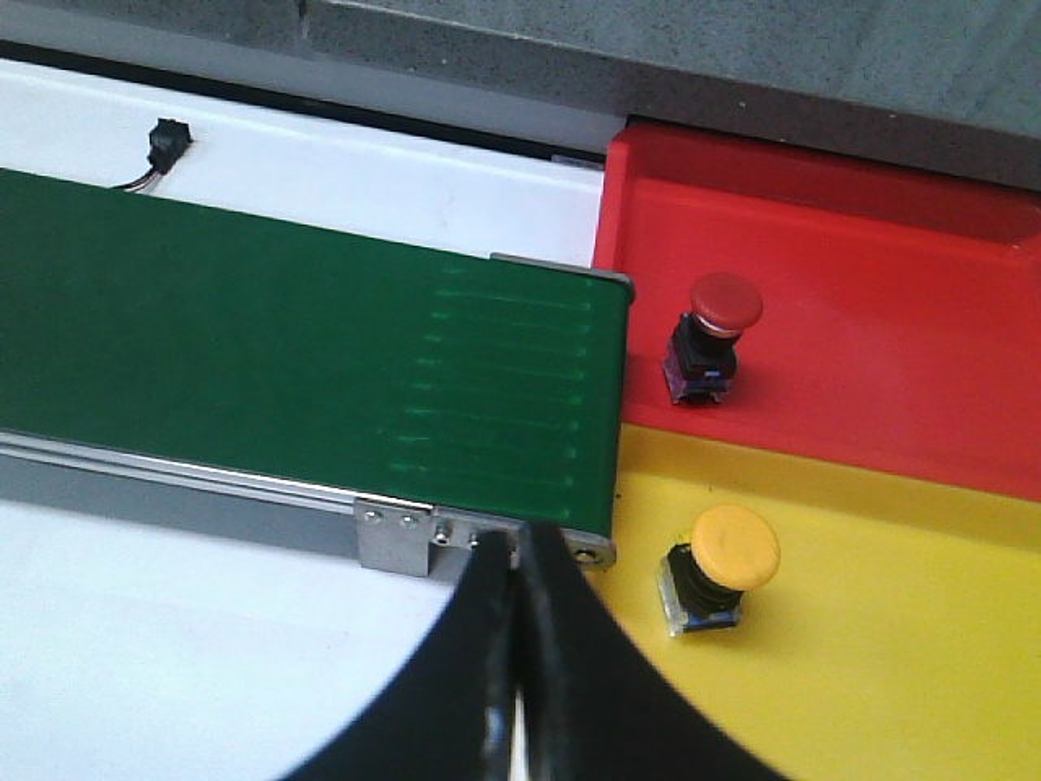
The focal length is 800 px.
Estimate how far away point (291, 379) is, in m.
0.368
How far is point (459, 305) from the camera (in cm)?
40.3
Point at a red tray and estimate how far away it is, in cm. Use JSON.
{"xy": [890, 357], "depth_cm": 50.2}
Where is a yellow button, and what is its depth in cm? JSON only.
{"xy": [736, 545], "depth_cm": 33.5}
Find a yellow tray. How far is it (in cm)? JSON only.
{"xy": [884, 659], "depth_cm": 38.8}
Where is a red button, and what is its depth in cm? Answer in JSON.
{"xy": [727, 301], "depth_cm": 41.1}
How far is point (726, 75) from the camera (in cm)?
50.2
